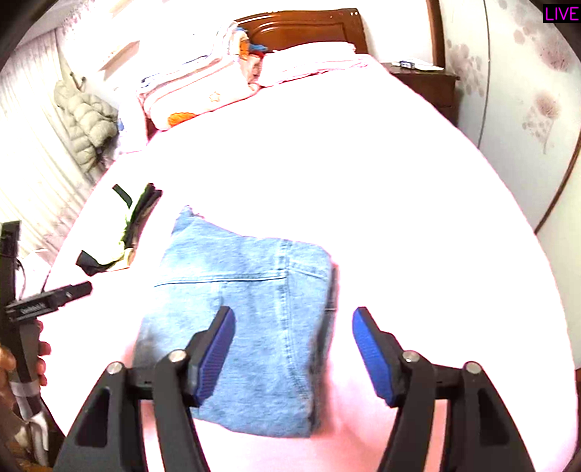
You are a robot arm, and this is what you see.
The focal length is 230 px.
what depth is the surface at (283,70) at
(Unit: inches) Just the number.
41.9
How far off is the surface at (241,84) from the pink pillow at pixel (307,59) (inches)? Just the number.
16.9
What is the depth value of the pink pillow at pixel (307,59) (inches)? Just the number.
40.8
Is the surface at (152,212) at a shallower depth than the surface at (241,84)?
yes
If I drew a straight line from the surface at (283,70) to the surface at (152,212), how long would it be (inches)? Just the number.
41.8
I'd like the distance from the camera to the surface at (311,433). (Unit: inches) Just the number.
7.1
